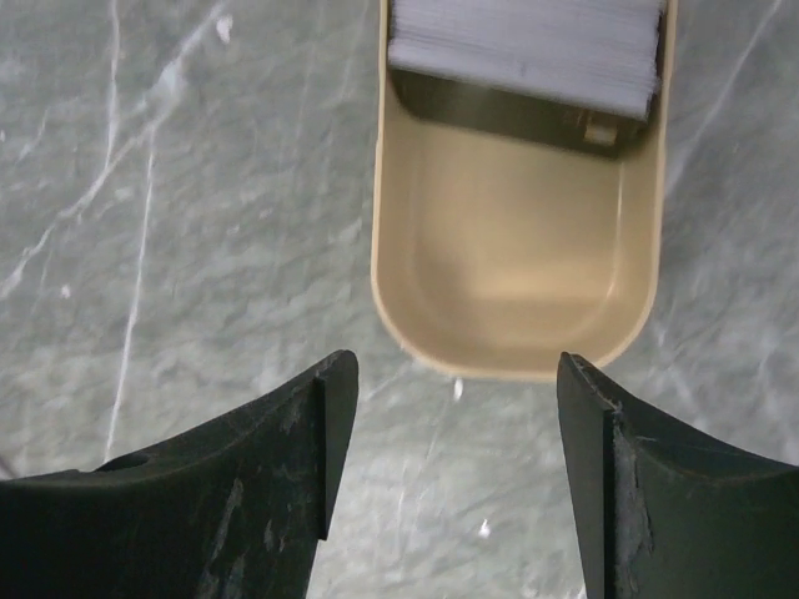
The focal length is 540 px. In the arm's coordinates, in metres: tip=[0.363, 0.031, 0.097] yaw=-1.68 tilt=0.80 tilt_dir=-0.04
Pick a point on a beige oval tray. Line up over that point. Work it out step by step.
Beige oval tray: at (516, 236)
Spot straight below the gripper: (480, 325)
Offset right in the image ≈ 0.015 m
Offset up in the image ≈ 0.038 m
Image right, in the arm's axes = (cos(yaw), sin(yaw)) = (cos(-1.68), sin(-1.68)) = (-0.109, -0.994)
Image up, in the arm's axes = (-sin(yaw), cos(yaw)) = (0.994, -0.109)
Move = offset right * image right + offset up * image up = 0.015 * (-0.109, -0.994) + 0.038 * (0.994, -0.109) = (0.036, -0.019) m
Target = tip + move = (0.363, 0.031) + (0.036, -0.019) = (0.399, 0.012) m
Distance to move = sqrt(0.036^2 + (-0.019)^2) = 0.041 m
Lined up before moving (within 0.02 m)? 0.041 >= 0.02, so no
